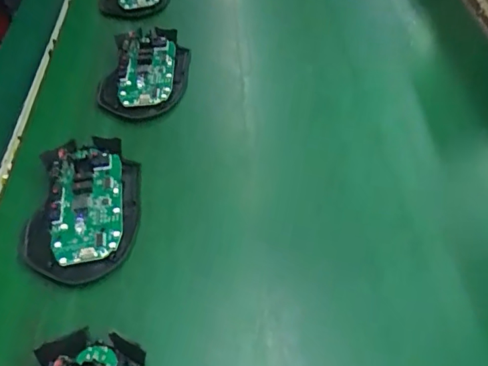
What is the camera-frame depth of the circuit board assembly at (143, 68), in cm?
42.7
